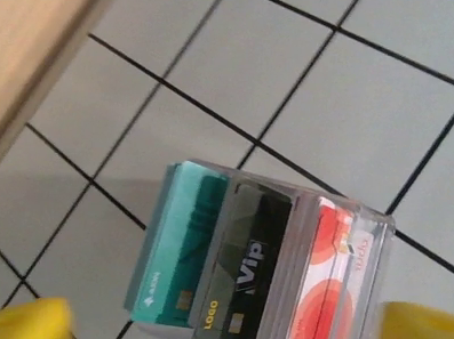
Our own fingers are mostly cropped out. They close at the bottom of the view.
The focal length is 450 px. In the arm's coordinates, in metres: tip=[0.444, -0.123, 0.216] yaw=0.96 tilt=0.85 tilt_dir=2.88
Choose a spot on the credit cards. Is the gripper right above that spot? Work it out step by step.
Credit cards: at (241, 276)
Going straight down, the gripper lands at: (333, 315)
Offset right in the picture ≈ -0.046 m
Offset up in the picture ≈ 0.020 m
Picture right, in the arm's axes = (cos(yaw), sin(yaw)) = (cos(0.96), sin(0.96)) = (0.574, 0.819)
Picture up, in the arm's axes = (-sin(yaw), cos(yaw)) = (-0.819, 0.574)
Move = offset right × picture right + offset up × picture up = -0.046 × (0.574, 0.819) + 0.020 × (-0.819, 0.574) = (-0.043, -0.026) m
Goal = tip + move = (0.444, -0.123) + (-0.043, -0.026) = (0.401, -0.149) m
Distance to move = √((-0.043)² + (-0.026)²) = 0.050 m
Lined up (within 0.02 m)? 0.050 ≥ 0.02, so no
